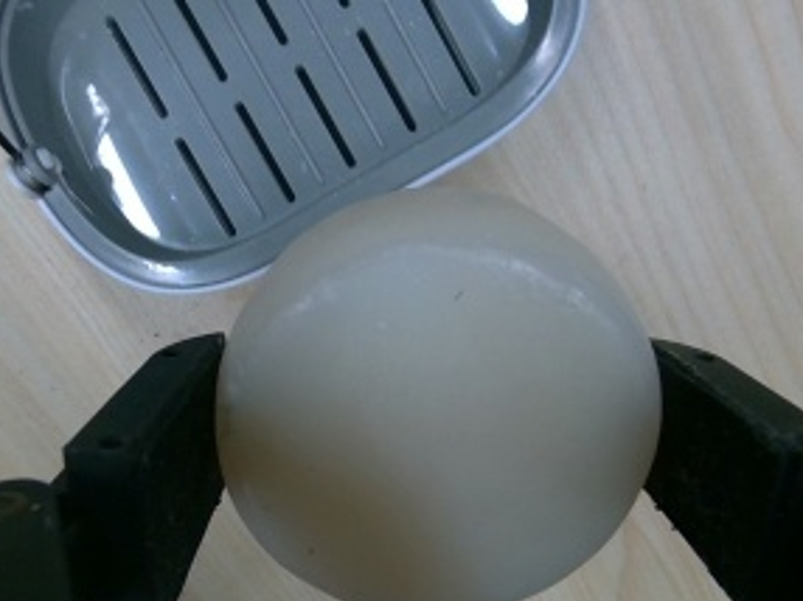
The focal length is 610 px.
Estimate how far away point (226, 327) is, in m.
0.194
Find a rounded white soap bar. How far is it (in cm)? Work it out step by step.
Position in the image: (439, 414)
Edge pixels: (318, 586), (557, 228)
Apparent size = sqrt((557 - 318)**2 + (586 - 228)**2) = 430 px
Physical size ~ 6.0 cm
Depth = focal length * physical size / apparent size = 610 * 6.0 / 430 = 8.5 cm
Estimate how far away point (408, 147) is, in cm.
17.0
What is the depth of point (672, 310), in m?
0.202
